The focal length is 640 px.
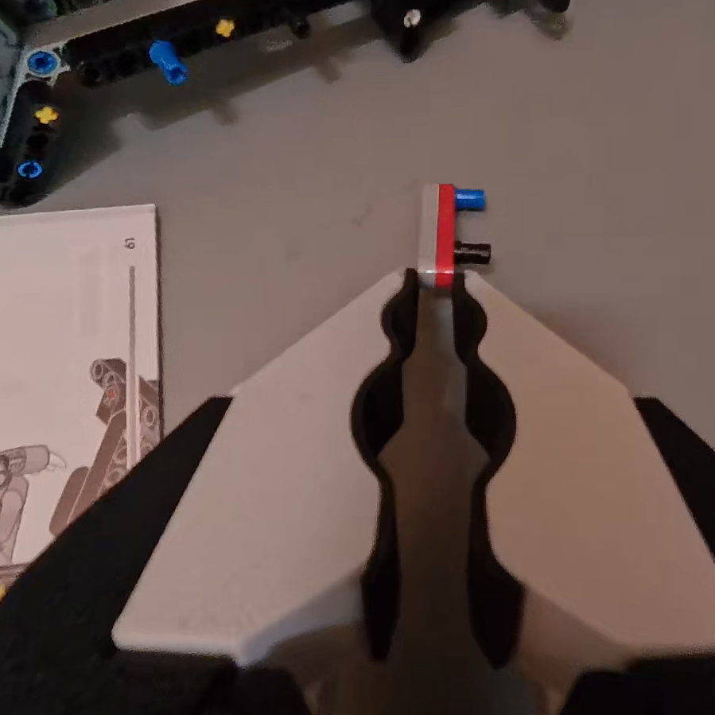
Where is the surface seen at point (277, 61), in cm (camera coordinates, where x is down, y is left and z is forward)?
(-8.6, 2.1, 18.7)

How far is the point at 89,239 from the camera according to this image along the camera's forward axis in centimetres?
17.0

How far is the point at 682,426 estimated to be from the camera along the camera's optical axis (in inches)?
3.39

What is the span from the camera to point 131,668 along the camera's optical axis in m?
0.07

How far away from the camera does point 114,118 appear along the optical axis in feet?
0.59

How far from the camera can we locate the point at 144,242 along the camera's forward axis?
0.556 ft

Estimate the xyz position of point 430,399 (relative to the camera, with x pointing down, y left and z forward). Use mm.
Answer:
(10, -19, 156)

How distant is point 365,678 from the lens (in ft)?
0.45

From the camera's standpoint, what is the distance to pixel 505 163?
176 mm

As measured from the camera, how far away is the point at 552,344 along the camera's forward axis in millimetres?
105

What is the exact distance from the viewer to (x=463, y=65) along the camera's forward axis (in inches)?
7.32
